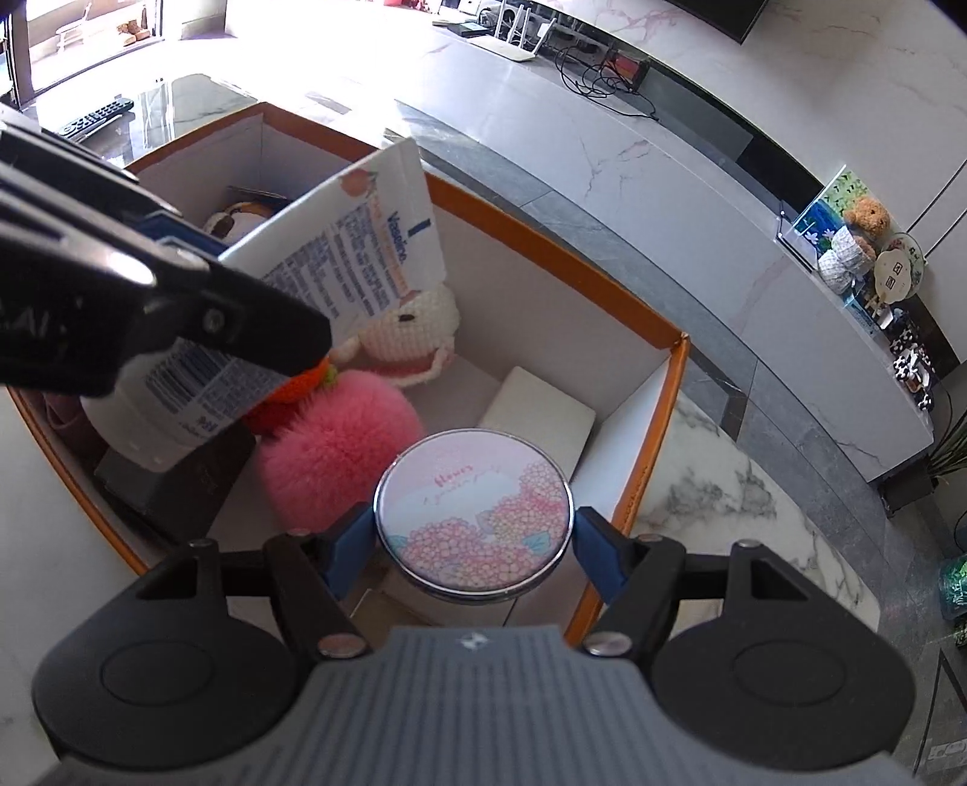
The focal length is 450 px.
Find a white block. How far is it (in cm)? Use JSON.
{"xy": [537, 415], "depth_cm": 25.7}
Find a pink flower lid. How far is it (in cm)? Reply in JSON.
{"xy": [472, 505], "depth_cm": 13.9}
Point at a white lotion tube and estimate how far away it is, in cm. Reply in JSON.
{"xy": [338, 272], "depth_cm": 11.3}
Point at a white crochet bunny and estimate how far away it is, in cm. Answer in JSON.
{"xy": [417, 320], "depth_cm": 22.5}
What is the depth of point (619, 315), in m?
0.213
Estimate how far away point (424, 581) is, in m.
0.123
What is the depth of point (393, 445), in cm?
18.0
